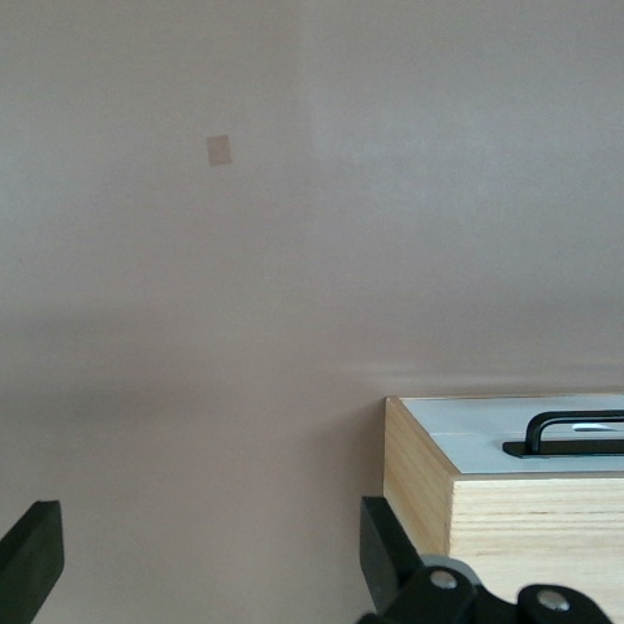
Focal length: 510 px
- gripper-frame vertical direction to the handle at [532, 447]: down
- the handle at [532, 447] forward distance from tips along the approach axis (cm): 26
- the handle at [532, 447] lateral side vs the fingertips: right
